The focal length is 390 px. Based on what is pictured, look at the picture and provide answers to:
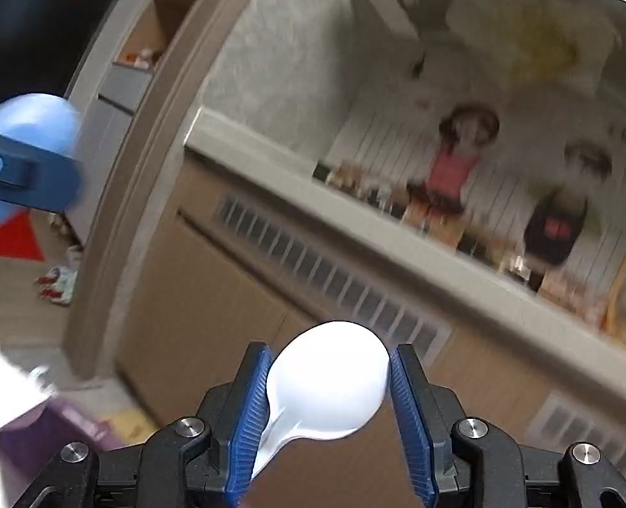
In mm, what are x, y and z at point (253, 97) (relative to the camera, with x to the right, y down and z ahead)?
(-176, -457, 1079)

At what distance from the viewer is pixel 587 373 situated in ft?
1.487

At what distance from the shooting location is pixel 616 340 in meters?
0.840

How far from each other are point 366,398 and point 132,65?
2030 mm

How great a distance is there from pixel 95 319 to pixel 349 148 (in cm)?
104.9

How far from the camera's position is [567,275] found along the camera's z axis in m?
0.969

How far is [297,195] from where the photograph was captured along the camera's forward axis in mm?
758

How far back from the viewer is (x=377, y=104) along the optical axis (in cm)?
137.8

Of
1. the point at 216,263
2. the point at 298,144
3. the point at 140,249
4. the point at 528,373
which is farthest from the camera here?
the point at 298,144

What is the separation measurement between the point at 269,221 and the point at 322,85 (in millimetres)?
684

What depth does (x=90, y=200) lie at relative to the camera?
1.670m

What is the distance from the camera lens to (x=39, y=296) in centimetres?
129.6

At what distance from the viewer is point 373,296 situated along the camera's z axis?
2.224 feet

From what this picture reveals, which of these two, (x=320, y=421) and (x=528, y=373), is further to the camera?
(x=528, y=373)

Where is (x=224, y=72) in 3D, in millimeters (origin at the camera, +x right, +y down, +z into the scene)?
(-242, -486, 959)

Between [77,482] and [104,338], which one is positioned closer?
[77,482]

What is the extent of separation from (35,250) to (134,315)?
98.3 cm

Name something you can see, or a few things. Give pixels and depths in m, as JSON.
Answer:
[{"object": "white spoon", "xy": [328, 391], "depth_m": 0.107}, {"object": "purple utensil holder", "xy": [41, 445], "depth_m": 0.225}]
